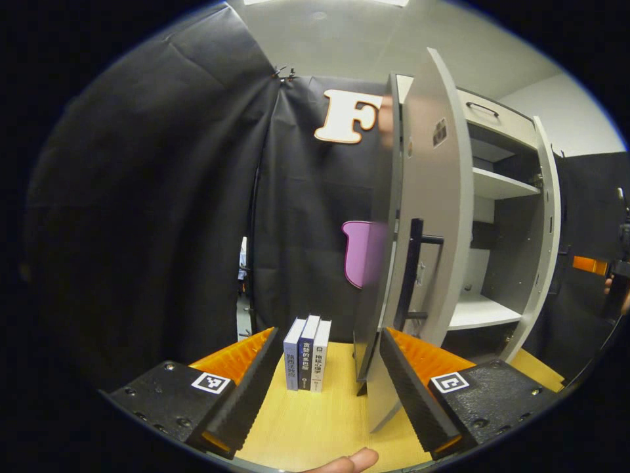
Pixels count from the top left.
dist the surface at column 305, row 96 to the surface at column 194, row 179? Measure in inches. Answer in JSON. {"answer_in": 25.3}
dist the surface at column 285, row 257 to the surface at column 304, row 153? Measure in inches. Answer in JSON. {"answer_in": 18.1}
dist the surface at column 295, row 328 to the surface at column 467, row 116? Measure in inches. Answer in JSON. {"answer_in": 32.0}
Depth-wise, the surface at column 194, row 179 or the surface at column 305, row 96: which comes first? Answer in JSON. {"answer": "surface at column 194, row 179"}
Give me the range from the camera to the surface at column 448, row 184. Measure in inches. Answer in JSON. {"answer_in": 7.0}
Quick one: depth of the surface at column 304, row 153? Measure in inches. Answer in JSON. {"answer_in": 29.6}
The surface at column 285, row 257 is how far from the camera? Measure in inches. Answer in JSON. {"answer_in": 30.8}
